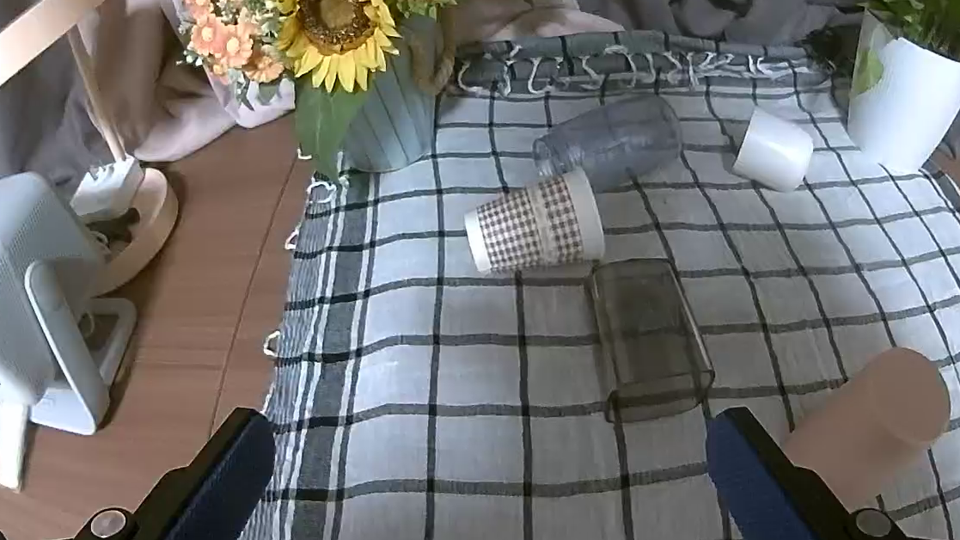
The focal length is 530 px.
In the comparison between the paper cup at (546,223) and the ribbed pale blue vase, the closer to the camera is the paper cup.
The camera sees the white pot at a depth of 381 mm.
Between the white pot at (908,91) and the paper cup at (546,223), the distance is 401 mm.
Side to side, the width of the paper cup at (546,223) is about 57 mm.
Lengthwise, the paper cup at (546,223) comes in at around 94 mm.
